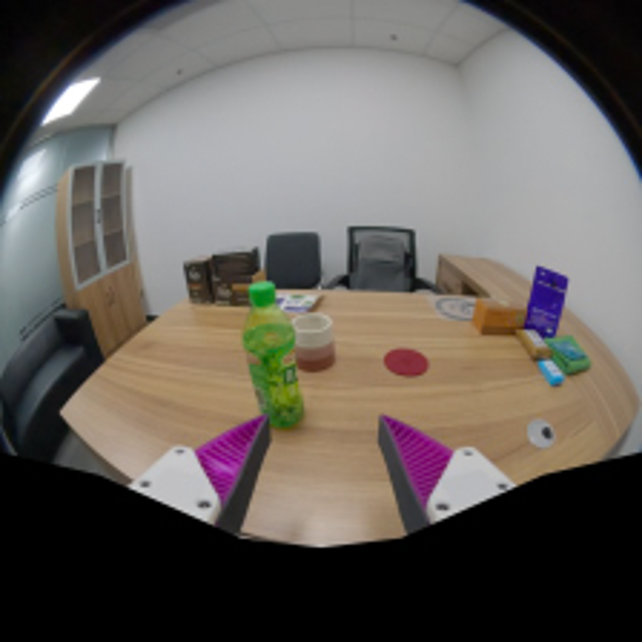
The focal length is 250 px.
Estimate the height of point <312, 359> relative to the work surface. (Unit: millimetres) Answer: 25 millimeters
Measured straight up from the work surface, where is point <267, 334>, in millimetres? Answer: 146 millimeters
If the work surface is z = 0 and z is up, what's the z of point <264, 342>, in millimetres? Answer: 138 millimeters
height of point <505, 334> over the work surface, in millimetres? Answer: 0 millimeters
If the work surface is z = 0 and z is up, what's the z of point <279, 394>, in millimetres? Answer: 63 millimeters
